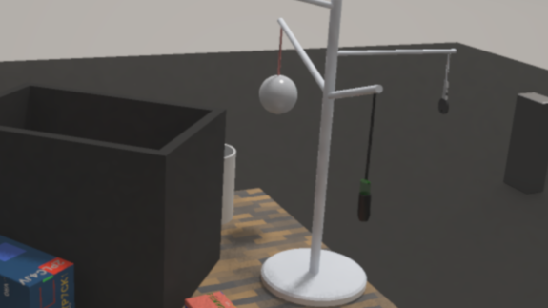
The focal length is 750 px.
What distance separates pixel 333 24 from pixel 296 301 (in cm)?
34.9

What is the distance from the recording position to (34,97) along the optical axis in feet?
3.427

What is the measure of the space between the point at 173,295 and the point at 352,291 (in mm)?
232

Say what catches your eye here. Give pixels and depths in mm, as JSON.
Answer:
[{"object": "ball", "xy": [278, 94], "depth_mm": 1079}, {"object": "plug", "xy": [364, 201], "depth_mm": 842}, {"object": "box", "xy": [5, 293], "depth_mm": 797}]

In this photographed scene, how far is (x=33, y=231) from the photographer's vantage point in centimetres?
88.3

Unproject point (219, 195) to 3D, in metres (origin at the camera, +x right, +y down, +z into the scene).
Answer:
(-0.073, 0.055, 1.013)

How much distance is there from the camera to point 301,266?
102.4 cm

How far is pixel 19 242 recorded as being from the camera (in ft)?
2.832

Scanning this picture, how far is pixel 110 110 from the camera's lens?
101.8 centimetres

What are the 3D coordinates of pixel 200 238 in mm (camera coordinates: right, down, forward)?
(-94, 108, 961)

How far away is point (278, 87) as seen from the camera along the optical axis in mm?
1080

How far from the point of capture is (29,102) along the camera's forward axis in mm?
1045

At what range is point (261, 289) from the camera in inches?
38.86
